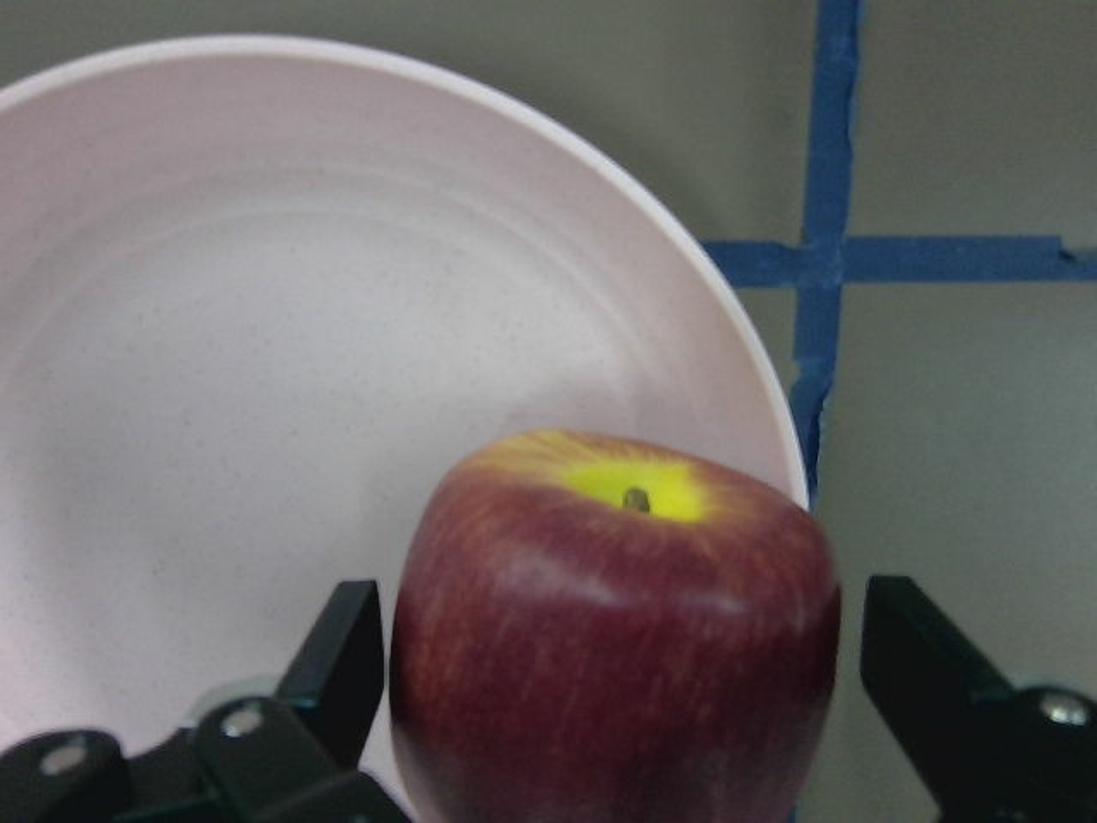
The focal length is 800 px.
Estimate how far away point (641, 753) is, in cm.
10.5
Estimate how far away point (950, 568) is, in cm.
18.9
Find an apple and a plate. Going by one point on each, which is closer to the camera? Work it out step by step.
Apple: at (614, 624), depth ≈ 10.5 cm
Plate: at (305, 270), depth ≈ 15.7 cm
Compare the depths: 10.5 < 15.7
Closer to the camera: apple
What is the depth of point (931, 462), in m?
0.182
